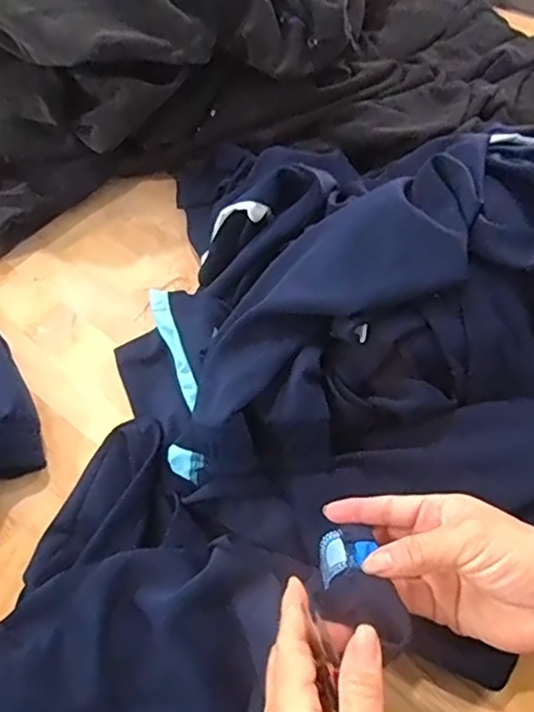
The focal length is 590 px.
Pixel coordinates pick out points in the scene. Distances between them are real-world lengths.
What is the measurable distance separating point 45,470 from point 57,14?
44.7cm

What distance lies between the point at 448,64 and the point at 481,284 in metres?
0.441

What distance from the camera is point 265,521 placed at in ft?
1.572

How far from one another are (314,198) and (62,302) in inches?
12.11

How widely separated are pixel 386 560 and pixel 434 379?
19.3 centimetres

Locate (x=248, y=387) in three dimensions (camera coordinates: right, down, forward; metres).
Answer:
(-0.015, 0.025, 0.455)

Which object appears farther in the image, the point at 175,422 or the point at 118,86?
the point at 118,86

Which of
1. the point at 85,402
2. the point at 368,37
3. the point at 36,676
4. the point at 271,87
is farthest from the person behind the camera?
the point at 368,37

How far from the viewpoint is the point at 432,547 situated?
31.0cm

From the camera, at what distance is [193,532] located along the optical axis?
49.3 centimetres

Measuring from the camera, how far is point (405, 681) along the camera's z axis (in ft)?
1.450

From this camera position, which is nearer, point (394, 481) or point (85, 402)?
point (394, 481)

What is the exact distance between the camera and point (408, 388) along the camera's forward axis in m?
0.475

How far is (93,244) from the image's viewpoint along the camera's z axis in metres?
0.709

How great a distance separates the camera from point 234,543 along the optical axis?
1.568 ft

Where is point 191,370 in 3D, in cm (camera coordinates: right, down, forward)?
(-6.8, 1.4, 52.8)

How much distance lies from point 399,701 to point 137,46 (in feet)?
2.064

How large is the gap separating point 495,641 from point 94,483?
0.351 m

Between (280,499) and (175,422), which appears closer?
(280,499)

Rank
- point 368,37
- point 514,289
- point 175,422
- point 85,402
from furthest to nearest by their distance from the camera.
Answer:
point 368,37
point 85,402
point 175,422
point 514,289

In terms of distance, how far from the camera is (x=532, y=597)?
294 millimetres

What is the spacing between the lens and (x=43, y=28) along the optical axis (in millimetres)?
578

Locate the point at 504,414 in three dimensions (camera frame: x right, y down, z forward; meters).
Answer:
(0.191, 0.048, 0.477)
